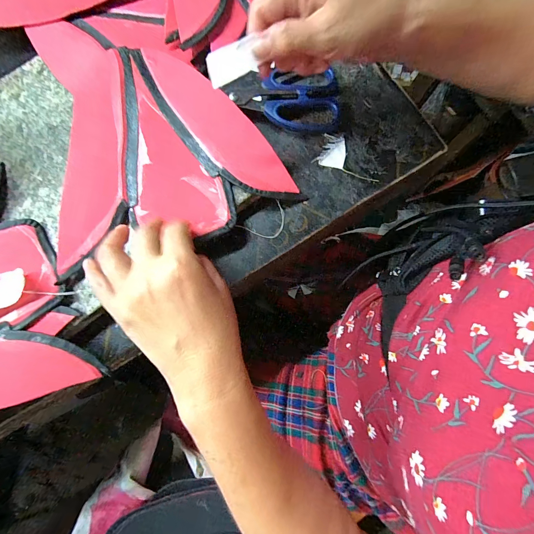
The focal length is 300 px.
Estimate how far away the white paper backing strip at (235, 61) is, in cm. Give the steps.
Edges: (206, 63), (257, 41)
Physical span: about 4.3 cm
Span in the image = sqrt((257 - 206)^2 + (63 - 41)^2) = 56 px
Depth = focal length * physical span / span in the image = 300 * 4.3 / 56 = 23.0 cm
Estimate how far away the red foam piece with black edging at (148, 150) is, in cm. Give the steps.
Edges: (62, 188), (299, 190)
Physical span: about 23.9 cm
Span in the image = sqrt((299 - 62)^2 + (190 - 188)^2) = 237 px
Depth = focal length * physical span / span in the image = 300 * 23.9 / 237 = 30.3 cm
